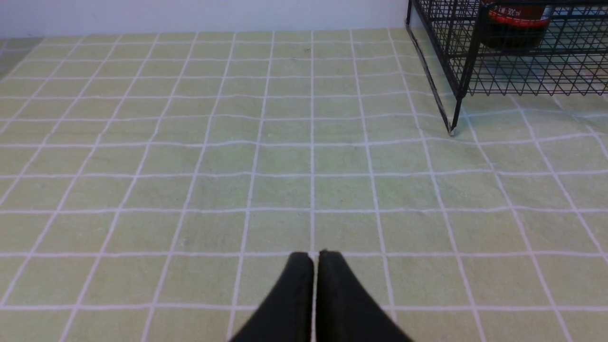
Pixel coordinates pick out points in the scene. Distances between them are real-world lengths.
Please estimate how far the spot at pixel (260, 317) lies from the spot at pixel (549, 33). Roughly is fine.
Approximately 56 centimeters.
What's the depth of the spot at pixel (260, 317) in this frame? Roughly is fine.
Approximately 8 centimeters.
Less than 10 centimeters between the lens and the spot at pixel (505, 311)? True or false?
False.
